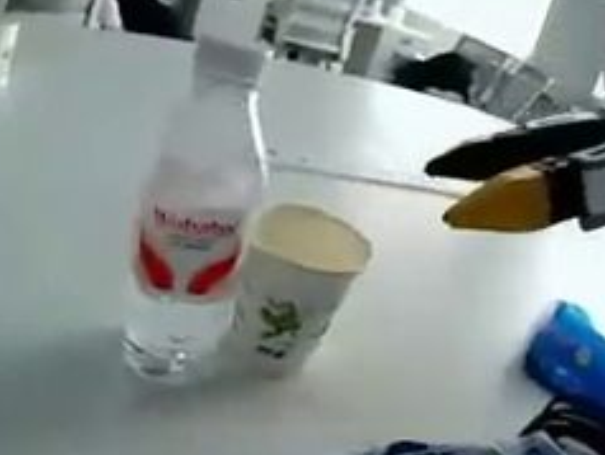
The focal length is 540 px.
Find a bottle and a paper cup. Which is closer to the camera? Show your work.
Bottle: pixel (204, 189), depth ≈ 22.0 cm
Paper cup: pixel (288, 265), depth ≈ 26.6 cm
Depths: 22.0 < 26.6
Closer to the camera: bottle
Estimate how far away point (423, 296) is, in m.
0.44
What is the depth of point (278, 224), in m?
0.31
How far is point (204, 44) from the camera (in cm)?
20.2
